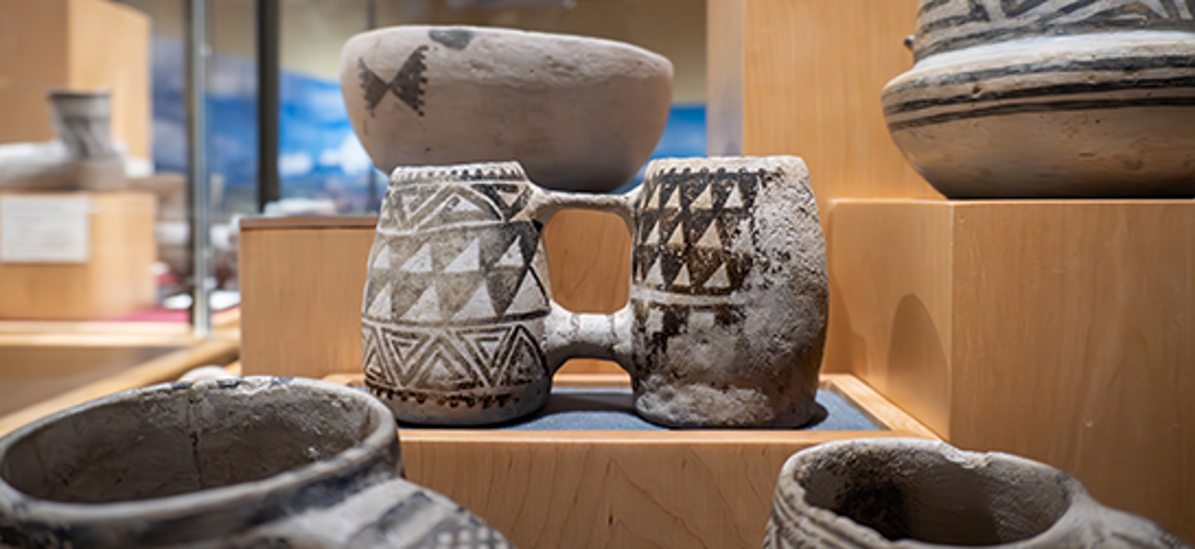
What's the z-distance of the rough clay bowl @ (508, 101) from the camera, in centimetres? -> 65.4
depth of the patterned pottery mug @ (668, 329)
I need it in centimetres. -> 57.6
